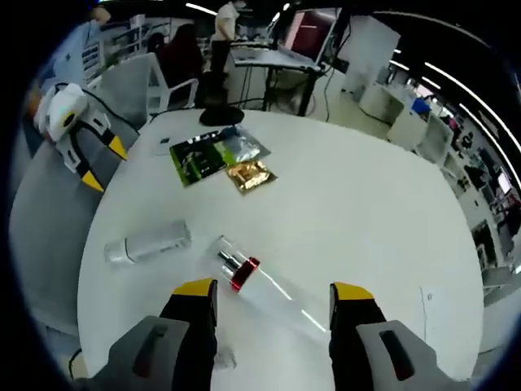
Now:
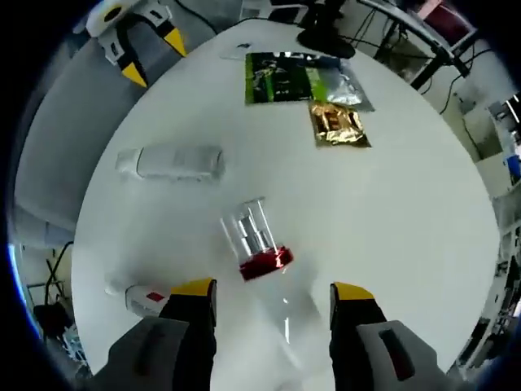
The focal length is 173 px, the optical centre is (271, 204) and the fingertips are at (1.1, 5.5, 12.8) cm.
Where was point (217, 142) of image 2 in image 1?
[177, 218]
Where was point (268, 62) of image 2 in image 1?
[187, 150]
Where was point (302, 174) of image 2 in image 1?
[241, 217]
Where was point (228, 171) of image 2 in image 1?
[193, 235]
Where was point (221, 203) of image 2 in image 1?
[197, 256]
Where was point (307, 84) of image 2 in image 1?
[219, 156]
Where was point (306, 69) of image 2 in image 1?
[214, 145]
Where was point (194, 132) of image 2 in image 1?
[156, 217]
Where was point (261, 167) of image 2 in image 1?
[213, 224]
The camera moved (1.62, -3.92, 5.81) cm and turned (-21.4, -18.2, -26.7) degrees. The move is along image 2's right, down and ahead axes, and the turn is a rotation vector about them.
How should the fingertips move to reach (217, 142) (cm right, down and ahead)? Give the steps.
In image 1: (177, 218)
Lens distortion: too large to triangulate
Depth ≈ 15.2 cm
Right of the camera ≈ -5.1 cm
Down from the camera ≈ -6.0 cm
From the fingertips = (right, down, depth) - fingertips = (-5.1, -6.0, 15.2) - (1.1, 5.5, 12.8) = (-6.2, -11.5, 2.4) cm
Between the fingers? no
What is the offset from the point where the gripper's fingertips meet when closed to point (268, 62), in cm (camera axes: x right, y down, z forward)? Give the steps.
In image 1: (187, 150)
Lens distortion: too large to triangulate
Depth ≈ 17.2 cm
Right of the camera ≈ -0.4 cm
Down from the camera ≈ -19.0 cm
From the fingertips = (right, down, depth) - fingertips = (-0.4, -19.0, 17.2) - (1.1, 5.5, 12.8) = (-1.5, -24.5, 4.4) cm
Between the fingers? no
